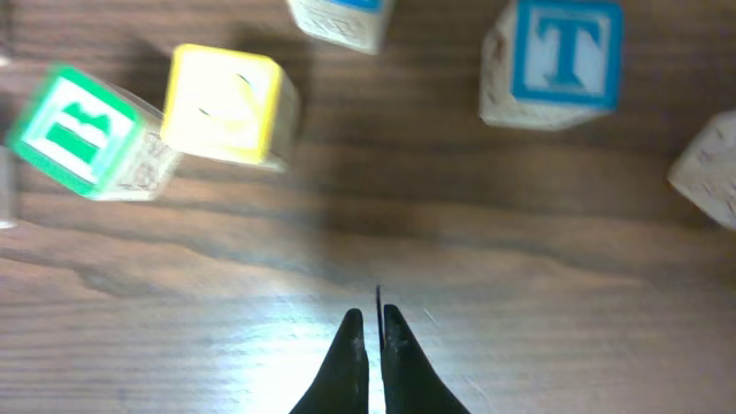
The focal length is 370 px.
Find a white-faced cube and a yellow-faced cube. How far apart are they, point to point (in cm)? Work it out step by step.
White-faced cube: at (704, 170), depth ≈ 12.1 cm
Yellow-faced cube: at (231, 115), depth ≈ 10.6 cm
Gap across the image ≈ 15.0 cm
Depth gap = 12.1 − 10.6 = 1.5 cm
Distance = √(gap across the image² + depth gap²) = √(15.0² + 1.5²) = 15.1 cm
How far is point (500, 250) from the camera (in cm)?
13.6
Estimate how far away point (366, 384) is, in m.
0.062
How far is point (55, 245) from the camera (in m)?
0.140
